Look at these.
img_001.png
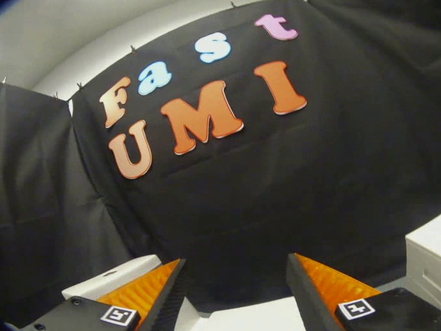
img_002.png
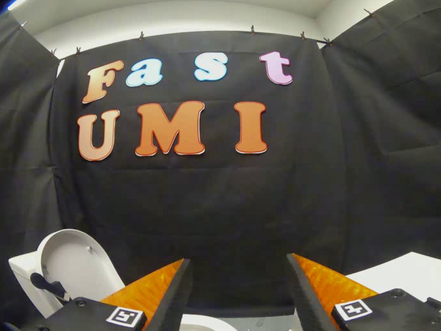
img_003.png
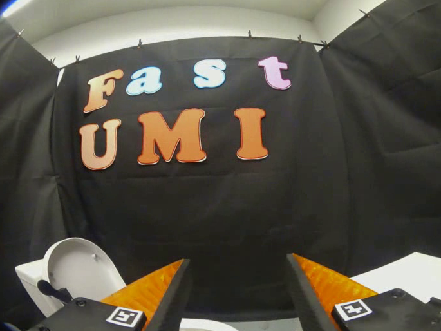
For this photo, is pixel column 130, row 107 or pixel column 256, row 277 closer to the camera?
Pixel column 256, row 277 sits closer.

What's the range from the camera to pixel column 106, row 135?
The camera is 124 cm from pixel column 106, row 135.

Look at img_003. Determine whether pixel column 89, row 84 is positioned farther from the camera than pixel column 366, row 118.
Yes

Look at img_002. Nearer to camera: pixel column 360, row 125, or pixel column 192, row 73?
Pretty sure it's pixel column 360, row 125.

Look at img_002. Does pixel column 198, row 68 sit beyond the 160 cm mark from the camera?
No

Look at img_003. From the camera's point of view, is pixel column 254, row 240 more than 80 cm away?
Yes

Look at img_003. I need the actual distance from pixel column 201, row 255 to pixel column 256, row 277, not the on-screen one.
~37 cm

